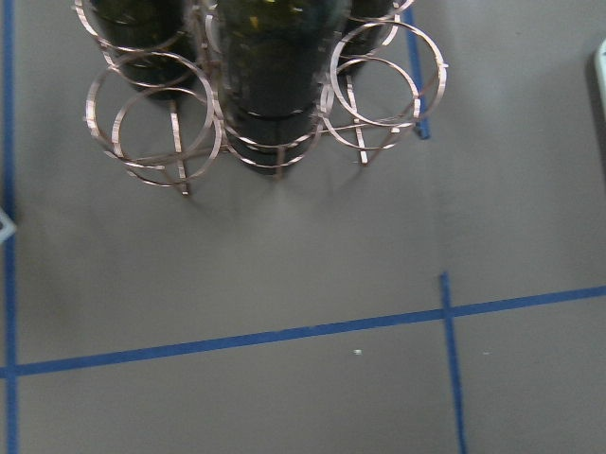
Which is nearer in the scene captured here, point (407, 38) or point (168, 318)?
point (168, 318)

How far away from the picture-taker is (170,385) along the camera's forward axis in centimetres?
39.6

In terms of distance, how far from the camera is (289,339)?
1.352 feet

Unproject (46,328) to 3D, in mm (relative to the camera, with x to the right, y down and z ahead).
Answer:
(-229, 89, 392)

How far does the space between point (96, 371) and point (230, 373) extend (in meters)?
0.119

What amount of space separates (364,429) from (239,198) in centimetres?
24.7

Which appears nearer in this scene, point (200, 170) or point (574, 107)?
point (200, 170)

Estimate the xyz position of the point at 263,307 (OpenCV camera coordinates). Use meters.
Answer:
(-0.037, 0.074, 0.413)

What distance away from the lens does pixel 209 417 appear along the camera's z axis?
1.301 feet

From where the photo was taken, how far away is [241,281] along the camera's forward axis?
0.414 metres

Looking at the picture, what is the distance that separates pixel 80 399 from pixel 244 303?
165 mm

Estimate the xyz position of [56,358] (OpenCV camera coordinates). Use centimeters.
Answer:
(-21.9, 11.5, 39.0)

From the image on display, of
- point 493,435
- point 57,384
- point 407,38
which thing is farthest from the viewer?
point 407,38

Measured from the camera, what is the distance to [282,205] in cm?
42.7

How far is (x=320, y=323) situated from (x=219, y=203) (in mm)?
149

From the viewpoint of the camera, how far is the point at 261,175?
42.8 centimetres

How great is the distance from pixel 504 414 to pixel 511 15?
1.367ft

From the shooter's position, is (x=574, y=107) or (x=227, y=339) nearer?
(x=227, y=339)

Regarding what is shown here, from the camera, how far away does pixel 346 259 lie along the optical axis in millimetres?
427

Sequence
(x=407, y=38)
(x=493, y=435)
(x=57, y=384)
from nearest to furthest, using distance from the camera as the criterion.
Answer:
(x=57, y=384) → (x=493, y=435) → (x=407, y=38)

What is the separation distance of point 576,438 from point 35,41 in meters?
0.652

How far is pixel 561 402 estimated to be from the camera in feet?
1.413

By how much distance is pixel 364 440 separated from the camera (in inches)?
16.04
